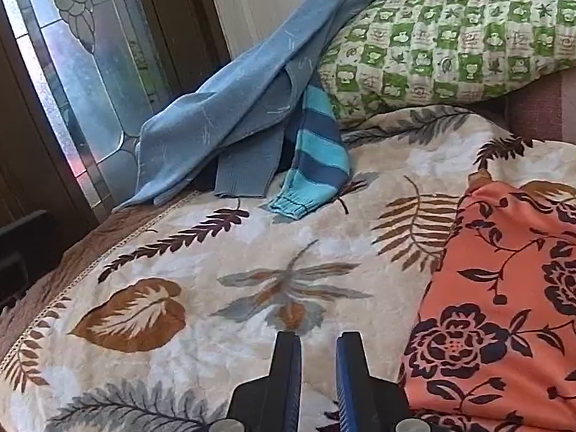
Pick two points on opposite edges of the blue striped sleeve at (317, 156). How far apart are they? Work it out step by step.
Physical span ≈ 8.9 cm
Edge pixels: (294, 150), (352, 165)
Apparent span = √((352 − 294)² + (165 − 150)²) = 60 px
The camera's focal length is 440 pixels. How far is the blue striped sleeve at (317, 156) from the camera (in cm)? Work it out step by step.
Distance from the camera = focal length × physical span ÷ apparent span = 440 × 8.9 ÷ 60 = 65.3 cm
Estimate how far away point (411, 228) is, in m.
0.52
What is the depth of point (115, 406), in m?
0.38
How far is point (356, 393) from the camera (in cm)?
9.3
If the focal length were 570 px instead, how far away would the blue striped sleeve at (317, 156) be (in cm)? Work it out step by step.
Distance from the camera = focal length × physical span ÷ apparent span = 570 × 8.9 ÷ 60 = 84.5 cm
